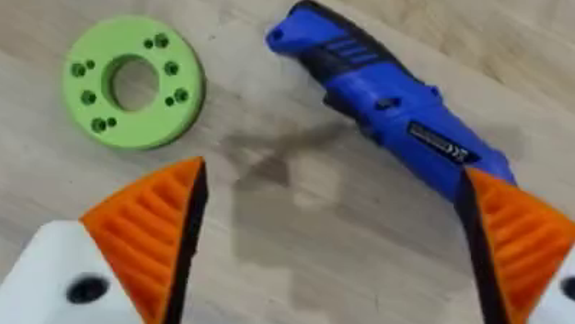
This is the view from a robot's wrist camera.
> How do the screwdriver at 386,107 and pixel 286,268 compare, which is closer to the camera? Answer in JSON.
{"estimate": "screwdriver at 386,107"}
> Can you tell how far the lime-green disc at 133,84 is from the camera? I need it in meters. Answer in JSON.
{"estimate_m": 0.335}
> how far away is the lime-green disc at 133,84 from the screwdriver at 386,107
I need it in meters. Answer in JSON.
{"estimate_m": 0.158}
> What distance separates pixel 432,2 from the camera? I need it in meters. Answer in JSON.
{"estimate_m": 0.328}
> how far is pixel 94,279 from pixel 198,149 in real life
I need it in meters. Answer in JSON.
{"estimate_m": 0.252}
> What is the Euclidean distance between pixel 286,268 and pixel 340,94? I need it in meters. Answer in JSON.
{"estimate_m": 0.128}
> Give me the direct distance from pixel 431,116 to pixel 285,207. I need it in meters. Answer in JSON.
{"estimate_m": 0.115}
